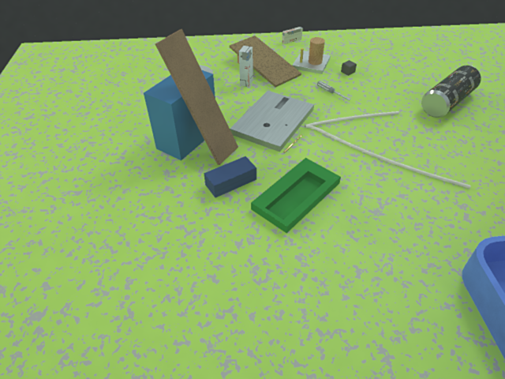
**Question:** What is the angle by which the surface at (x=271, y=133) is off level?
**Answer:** 0°

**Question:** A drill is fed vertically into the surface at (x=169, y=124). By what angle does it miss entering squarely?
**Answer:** 90°

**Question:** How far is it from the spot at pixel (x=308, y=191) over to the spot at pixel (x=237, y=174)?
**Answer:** 11 centimetres

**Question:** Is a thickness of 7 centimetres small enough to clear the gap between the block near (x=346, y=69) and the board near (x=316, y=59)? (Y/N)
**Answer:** N

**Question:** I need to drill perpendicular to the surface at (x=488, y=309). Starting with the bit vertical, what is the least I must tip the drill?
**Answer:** 90°

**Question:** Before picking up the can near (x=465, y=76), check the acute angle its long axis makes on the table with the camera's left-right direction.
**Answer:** 45°

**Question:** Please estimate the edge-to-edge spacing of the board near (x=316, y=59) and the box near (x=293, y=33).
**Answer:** 6 centimetres

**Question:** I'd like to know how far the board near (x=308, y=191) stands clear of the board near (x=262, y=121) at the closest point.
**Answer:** 5 centimetres

